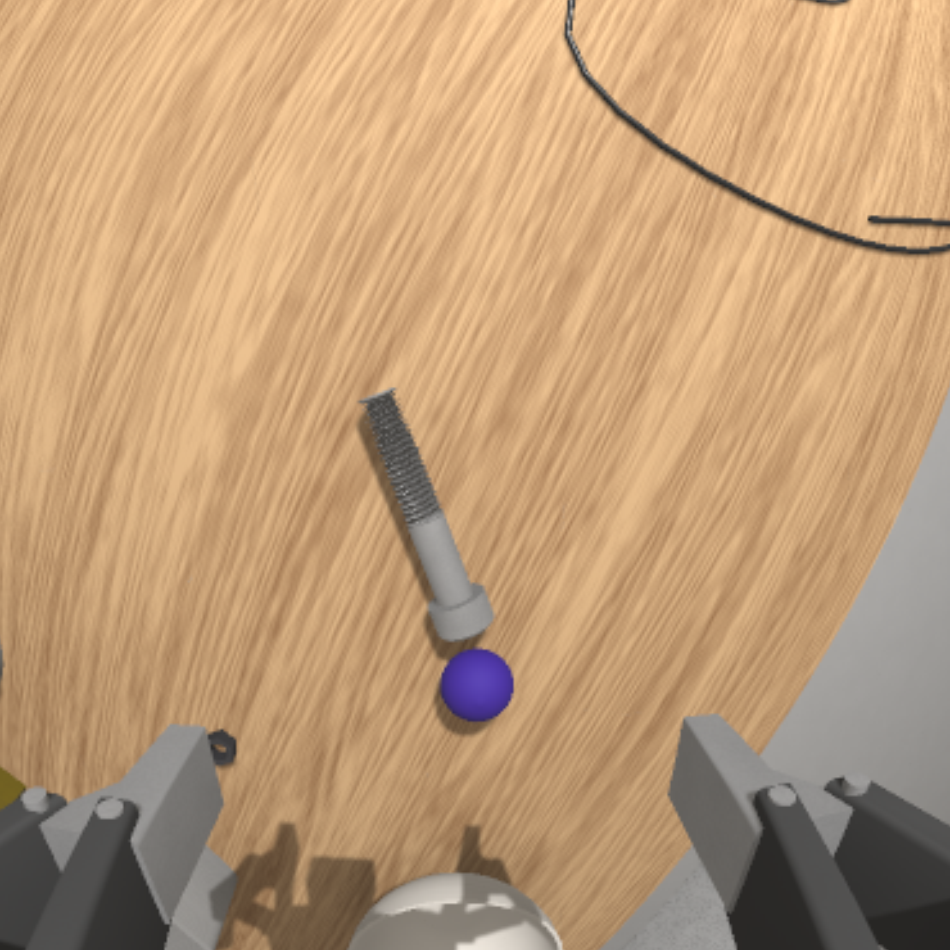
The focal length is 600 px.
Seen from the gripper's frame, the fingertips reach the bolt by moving 0.2 inches to the left, 0.1 inches up and 7.4 inches forward.
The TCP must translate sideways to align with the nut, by 5.1 inches to the left.
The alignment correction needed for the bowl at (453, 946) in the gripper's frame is 0.3 inches to the right and 13.1 inches down.
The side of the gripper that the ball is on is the right.
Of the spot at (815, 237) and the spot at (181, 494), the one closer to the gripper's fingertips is the spot at (181, 494).
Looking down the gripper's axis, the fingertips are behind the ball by 7.0 inches.
